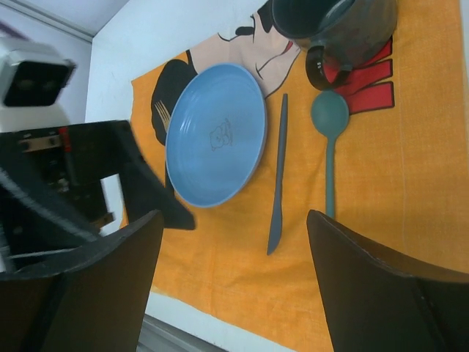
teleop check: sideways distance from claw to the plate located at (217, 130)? left: 0.025 m
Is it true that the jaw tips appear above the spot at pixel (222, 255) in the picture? yes
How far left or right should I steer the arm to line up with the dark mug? right: 0.086 m
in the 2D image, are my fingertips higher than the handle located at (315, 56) no
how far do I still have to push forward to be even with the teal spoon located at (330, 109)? ~0.150 m
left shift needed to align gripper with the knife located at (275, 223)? no
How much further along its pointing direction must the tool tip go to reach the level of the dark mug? ~0.153 m
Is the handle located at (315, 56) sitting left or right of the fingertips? right
